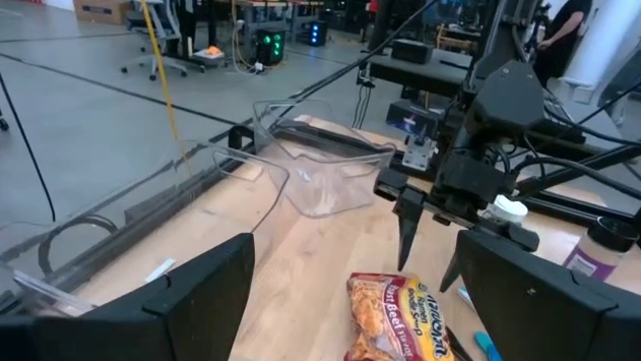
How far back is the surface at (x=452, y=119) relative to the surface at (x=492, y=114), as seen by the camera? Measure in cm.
29.9 cm
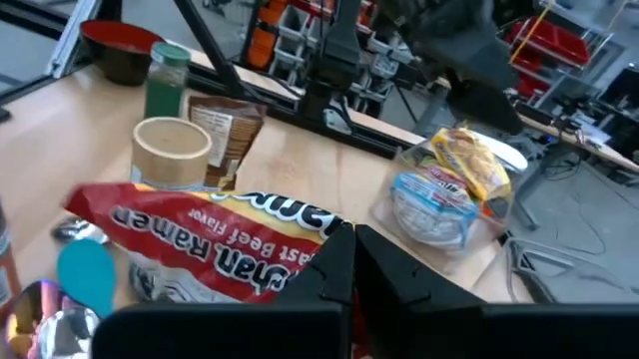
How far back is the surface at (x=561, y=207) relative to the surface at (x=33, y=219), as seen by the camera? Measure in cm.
294.8 cm
